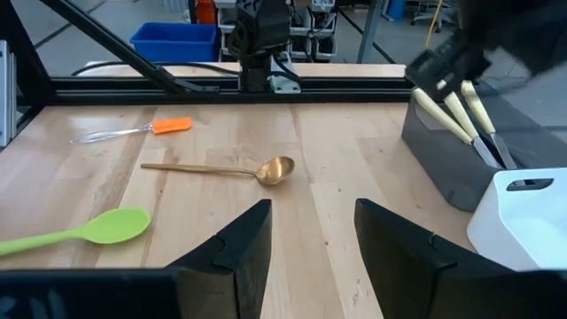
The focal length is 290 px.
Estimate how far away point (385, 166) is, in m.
0.420
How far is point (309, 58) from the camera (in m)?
2.160
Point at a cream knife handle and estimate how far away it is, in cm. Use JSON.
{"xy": [431, 110], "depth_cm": 42.4}
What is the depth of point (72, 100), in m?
0.482
